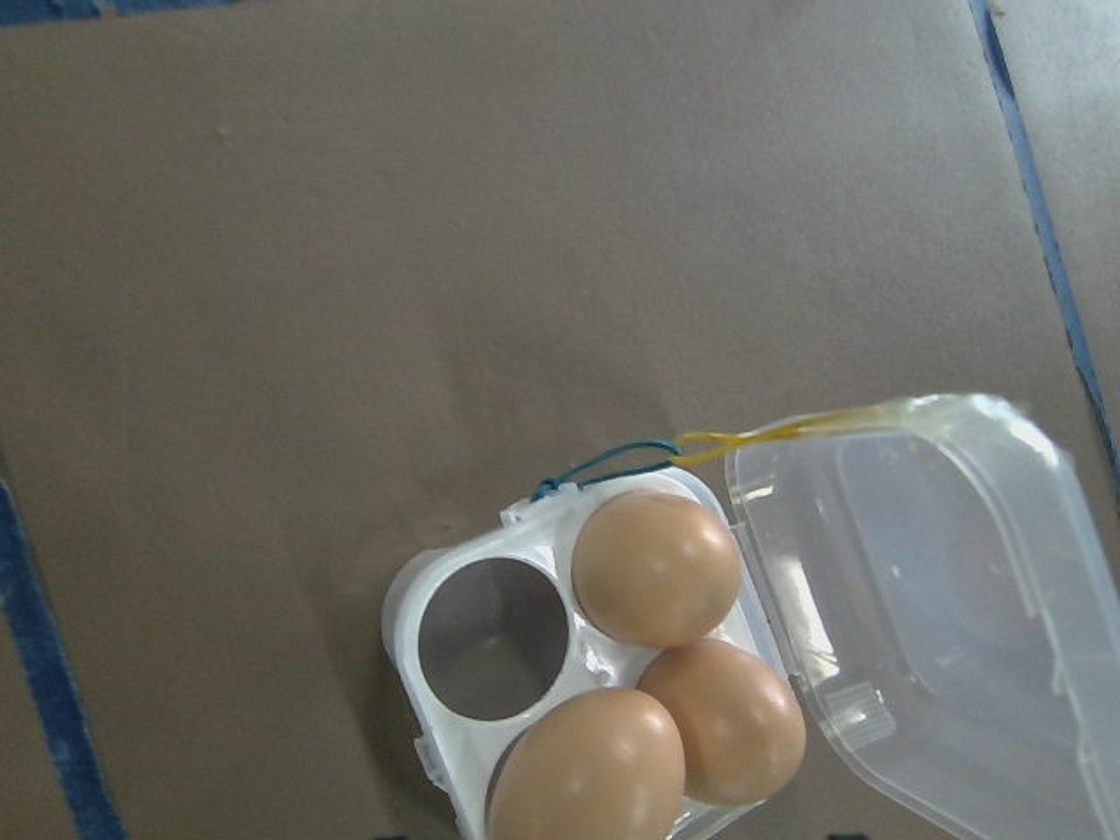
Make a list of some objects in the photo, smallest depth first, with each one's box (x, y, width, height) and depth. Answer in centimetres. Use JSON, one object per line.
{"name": "brown egg", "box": [488, 688, 196, 152], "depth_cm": 18.8}
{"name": "blue tape", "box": [0, 481, 126, 359], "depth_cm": 20.2}
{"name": "brown egg", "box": [572, 492, 170, 156], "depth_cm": 20.8}
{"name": "brown egg", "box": [639, 639, 166, 166], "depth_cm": 21.1}
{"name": "clear plastic egg carton", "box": [383, 469, 401, 371], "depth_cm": 24.2}

